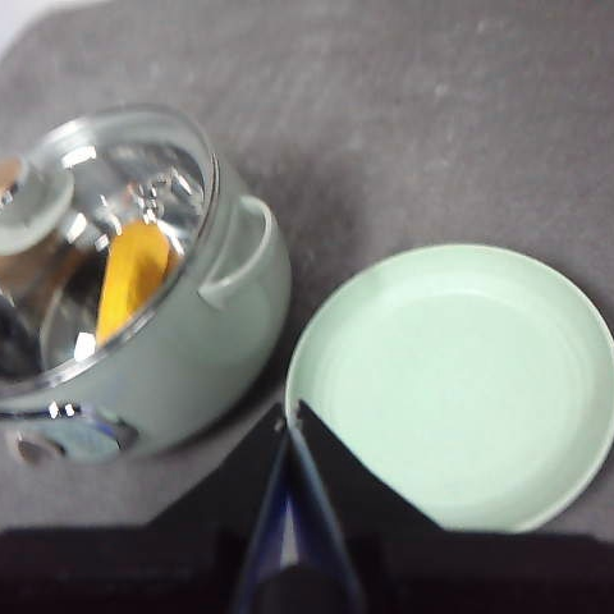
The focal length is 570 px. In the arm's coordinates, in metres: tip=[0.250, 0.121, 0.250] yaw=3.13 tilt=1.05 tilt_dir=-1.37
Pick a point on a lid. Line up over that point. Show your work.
Lid: pixel (79, 229)
Spot straight below the gripper: (438, 603)
Offset right in the image: about -0.240 m
Offset up in the image: about 0.279 m
Image right, in the arm's axes = (cos(yaw), sin(yaw)) = (cos(3.13), sin(3.13)) = (-1.000, 0.012)
Image up, in the arm's axes = (-sin(yaw), cos(yaw)) = (-0.012, -1.000)
Move = offset right * image right + offset up * image up = -0.240 * (-1.000, 0.012) + 0.279 * (-0.012, -1.000) = (0.237, -0.282) m
Target = tip + move = (0.250, 0.121) + (0.237, -0.282) = (0.487, -0.161) m
Distance to move = sqrt(0.237^2 + (-0.282)^2) = 0.368 m
Lined up to begin with (within 0.02 m)? 0.368 >= 0.02, so no
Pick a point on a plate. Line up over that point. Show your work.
Plate: pixel (461, 365)
Spot straight below the gripper: (438, 603)
Offset right in the image: about 0.037 m
Offset up in the image: about 0.135 m
Image right, in the arm's axes = (cos(yaw), sin(yaw)) = (cos(3.13), sin(3.13)) = (-1.000, 0.012)
Image up, in the arm's axes = (-sin(yaw), cos(yaw)) = (-0.012, -1.000)
Move = offset right * image right + offset up * image up = 0.037 * (-1.000, 0.012) + 0.135 * (-0.012, -1.000) = (-0.039, -0.135) m
Target = tip + move = (0.250, 0.121) + (-0.039, -0.135) = (0.211, -0.014) m
Distance to move = sqrt((-0.039)^2 + (-0.135)^2) = 0.141 m
Lined up to begin with (within 0.02 m)? 0.141 >= 0.02, so no
